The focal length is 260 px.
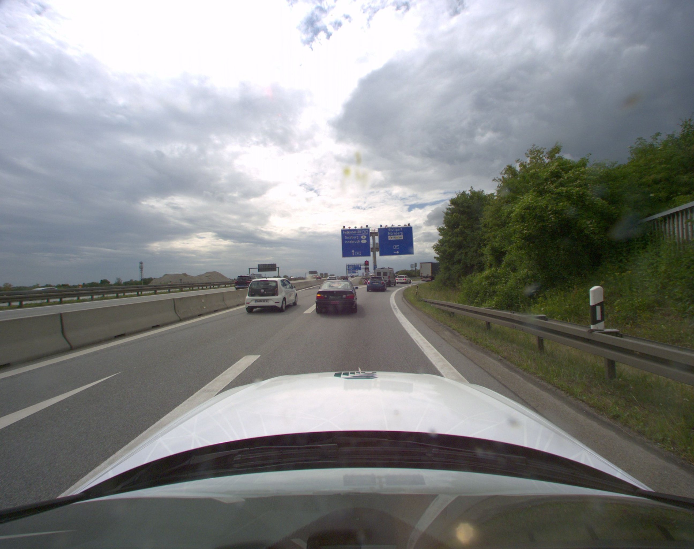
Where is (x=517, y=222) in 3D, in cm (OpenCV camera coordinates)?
(643, -193, 1009)

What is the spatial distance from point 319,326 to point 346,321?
152cm

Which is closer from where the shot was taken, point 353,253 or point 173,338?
point 173,338

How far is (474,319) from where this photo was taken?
7.34 metres

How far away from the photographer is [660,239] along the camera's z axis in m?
6.74

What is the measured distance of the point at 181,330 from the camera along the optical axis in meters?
7.62

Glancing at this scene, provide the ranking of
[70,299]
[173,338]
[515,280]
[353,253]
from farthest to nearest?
1. [353,253]
2. [70,299]
3. [515,280]
4. [173,338]

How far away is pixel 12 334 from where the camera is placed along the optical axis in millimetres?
4857

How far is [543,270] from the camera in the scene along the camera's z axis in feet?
33.9

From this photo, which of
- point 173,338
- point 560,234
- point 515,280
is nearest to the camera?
point 173,338

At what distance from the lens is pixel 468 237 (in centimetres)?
2049

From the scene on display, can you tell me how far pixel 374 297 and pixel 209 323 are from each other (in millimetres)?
10720

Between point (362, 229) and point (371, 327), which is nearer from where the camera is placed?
point (371, 327)

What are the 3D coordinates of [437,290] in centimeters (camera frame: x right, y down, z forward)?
(735, 149, 2235)

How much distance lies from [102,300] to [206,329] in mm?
18600

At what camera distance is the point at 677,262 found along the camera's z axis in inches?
202

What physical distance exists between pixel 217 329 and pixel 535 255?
12289 mm

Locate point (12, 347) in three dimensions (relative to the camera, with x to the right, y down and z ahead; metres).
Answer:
(-6.28, 1.36, 4.80)

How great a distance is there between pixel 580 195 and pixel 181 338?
13.0 m

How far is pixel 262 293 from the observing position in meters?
9.93

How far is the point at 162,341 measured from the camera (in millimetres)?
6280

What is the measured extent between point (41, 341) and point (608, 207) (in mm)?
15341

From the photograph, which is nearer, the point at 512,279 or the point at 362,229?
the point at 512,279
